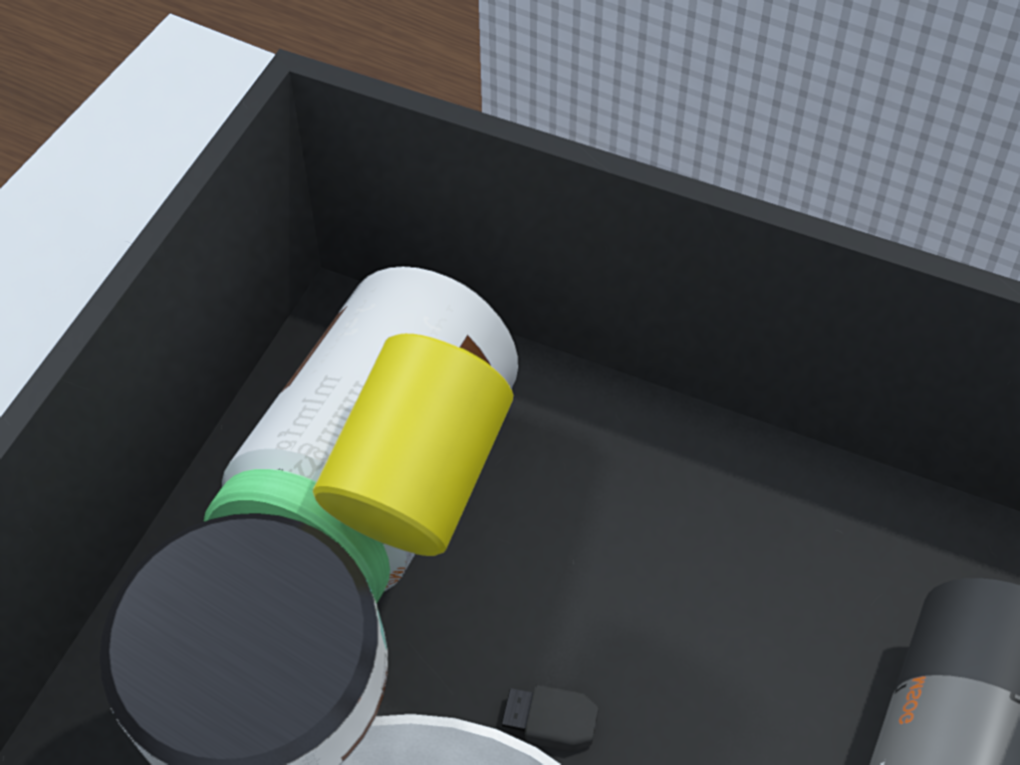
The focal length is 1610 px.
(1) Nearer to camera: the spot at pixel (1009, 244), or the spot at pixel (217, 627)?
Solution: the spot at pixel (217, 627)
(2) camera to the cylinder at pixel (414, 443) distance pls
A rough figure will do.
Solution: about 20 inches
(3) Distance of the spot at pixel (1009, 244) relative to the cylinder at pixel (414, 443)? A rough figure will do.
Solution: about 28 inches
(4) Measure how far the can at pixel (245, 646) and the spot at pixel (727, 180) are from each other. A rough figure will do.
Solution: about 31 inches
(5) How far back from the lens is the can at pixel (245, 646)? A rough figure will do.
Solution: about 19 inches
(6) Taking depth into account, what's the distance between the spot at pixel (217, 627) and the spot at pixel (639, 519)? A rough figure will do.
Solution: about 8 inches
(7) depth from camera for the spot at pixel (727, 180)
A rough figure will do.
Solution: about 47 inches
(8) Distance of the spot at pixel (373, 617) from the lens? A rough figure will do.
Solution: about 19 inches
